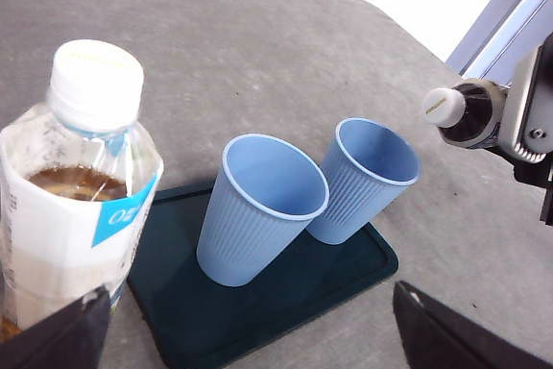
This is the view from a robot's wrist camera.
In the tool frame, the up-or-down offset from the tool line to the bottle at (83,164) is two centimetres up.
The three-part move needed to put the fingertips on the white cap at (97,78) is five centimetres to the left, six centimetres up and five centimetres forward.
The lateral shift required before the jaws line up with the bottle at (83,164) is six centimetres to the left.
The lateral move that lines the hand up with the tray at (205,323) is four centimetres to the left.
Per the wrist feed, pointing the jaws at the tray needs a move down.
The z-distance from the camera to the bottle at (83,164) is sixteen centimetres.
